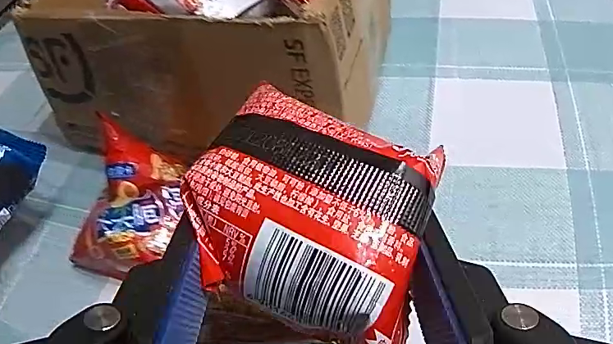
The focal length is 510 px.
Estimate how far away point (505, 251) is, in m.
0.209
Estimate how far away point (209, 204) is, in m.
0.101
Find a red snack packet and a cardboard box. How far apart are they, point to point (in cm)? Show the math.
Red snack packet: at (318, 258), depth ≈ 9.3 cm
Cardboard box: at (172, 77), depth ≈ 23.5 cm
Difference in the image plane ≈ 7.8 cm
Depth difference = 23.5 − 9.3 = 14.2 cm
Straight-line distance = √(difference in the image plane² + depth difference²) = √(7.8² + 14.2²) = 16.2 cm
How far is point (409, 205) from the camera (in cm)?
10.1
